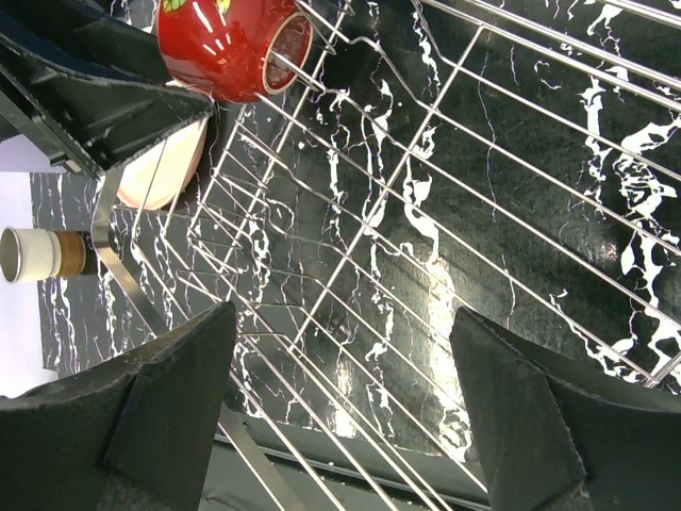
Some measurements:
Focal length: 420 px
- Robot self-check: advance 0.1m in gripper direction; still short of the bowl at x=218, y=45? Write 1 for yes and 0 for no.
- 1
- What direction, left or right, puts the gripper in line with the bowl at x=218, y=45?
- Left.
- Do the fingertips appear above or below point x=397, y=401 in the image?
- Above.
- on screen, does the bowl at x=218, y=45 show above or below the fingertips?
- Above.
